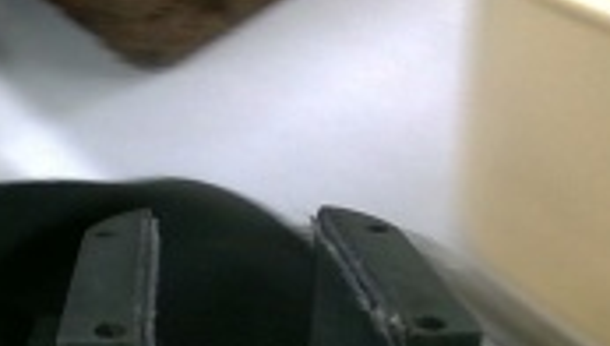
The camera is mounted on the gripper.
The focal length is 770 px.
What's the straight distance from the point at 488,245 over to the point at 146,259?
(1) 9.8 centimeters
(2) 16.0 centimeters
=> 1
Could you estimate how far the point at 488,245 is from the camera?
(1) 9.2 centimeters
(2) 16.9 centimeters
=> 2
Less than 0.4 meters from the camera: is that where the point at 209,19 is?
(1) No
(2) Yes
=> 2
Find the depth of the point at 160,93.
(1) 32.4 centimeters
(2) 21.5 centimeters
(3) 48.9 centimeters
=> 2
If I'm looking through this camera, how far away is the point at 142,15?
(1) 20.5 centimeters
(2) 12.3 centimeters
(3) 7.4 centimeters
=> 1
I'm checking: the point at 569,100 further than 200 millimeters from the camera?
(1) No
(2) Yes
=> 1
